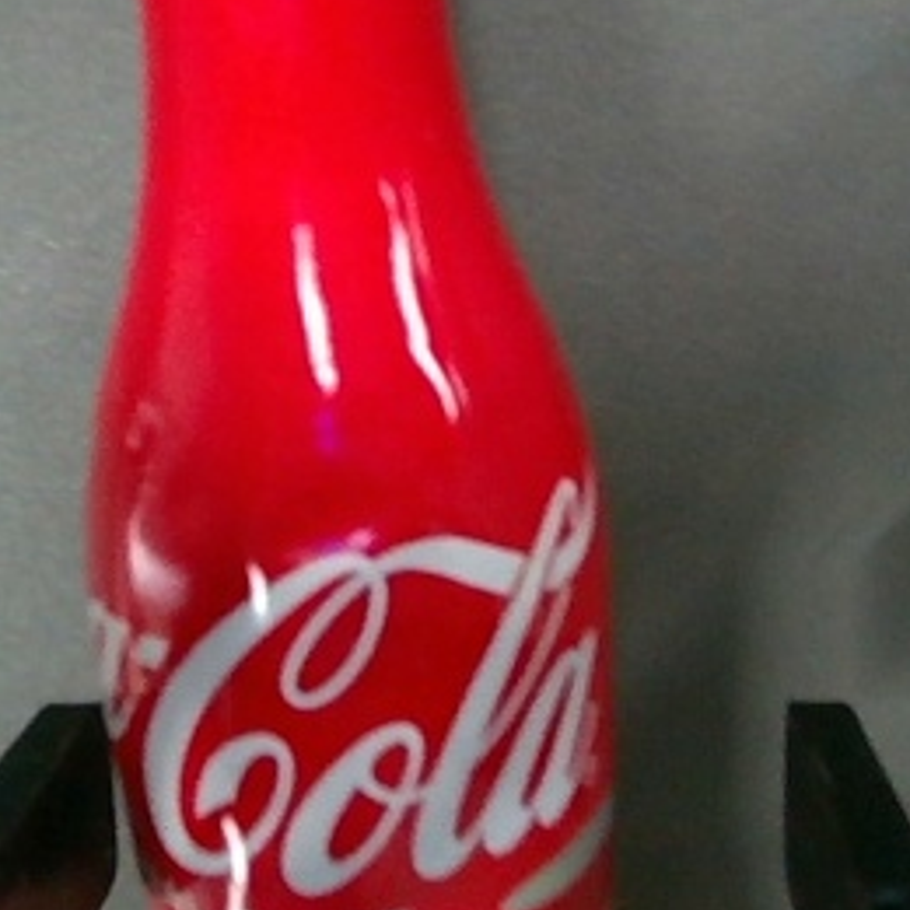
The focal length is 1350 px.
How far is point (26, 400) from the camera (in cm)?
16.1
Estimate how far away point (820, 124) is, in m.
0.151
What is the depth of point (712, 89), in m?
0.151
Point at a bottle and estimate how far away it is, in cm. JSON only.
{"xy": [348, 551], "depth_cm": 11.3}
